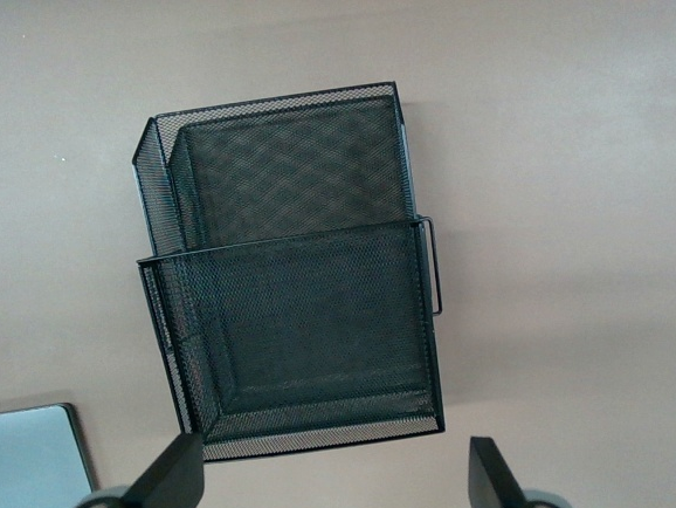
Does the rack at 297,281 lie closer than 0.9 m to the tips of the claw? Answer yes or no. yes
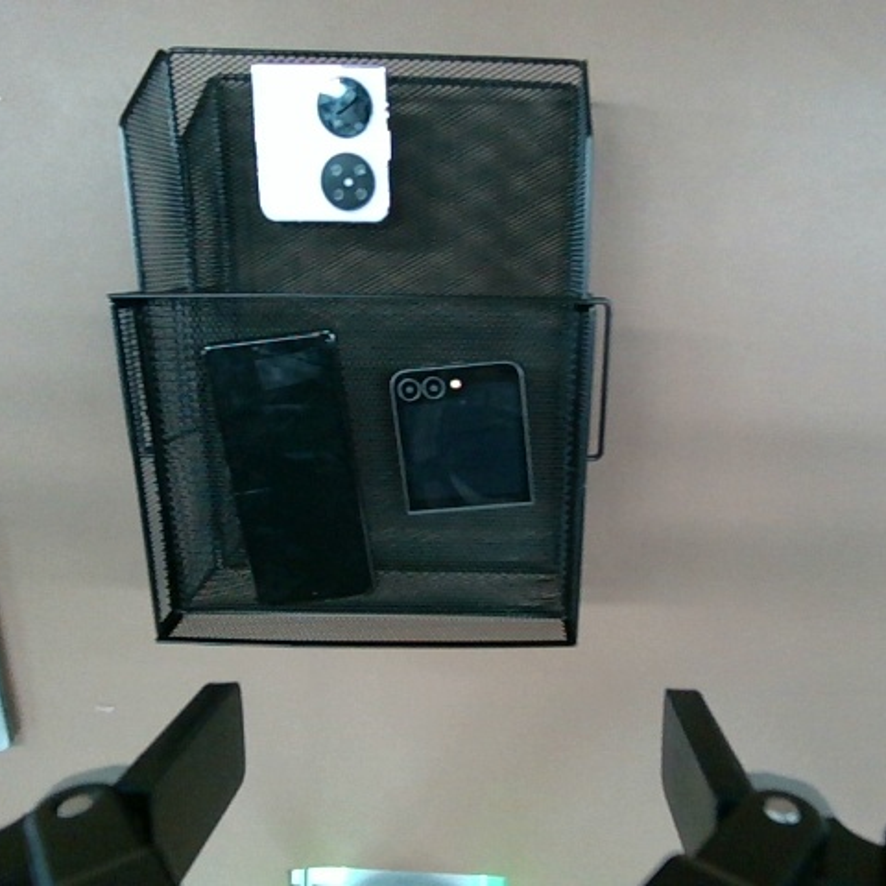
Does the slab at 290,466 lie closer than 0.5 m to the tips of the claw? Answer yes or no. yes
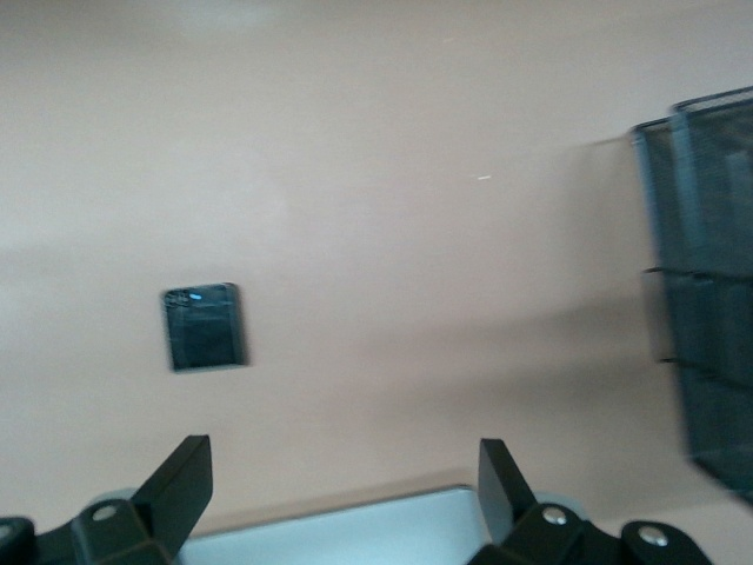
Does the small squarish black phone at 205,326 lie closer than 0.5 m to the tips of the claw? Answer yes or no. yes
